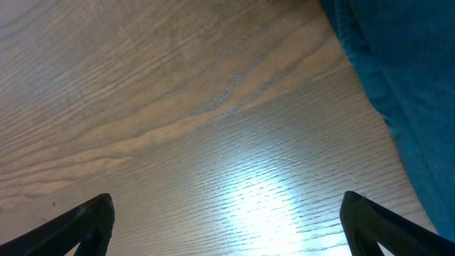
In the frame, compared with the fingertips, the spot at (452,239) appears lower.
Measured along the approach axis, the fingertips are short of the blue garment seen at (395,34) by 11.3 centimetres.
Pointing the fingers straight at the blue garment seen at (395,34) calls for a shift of 12.6 centimetres to the right and 6.3 centimetres up.
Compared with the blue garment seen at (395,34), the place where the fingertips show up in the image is lower.
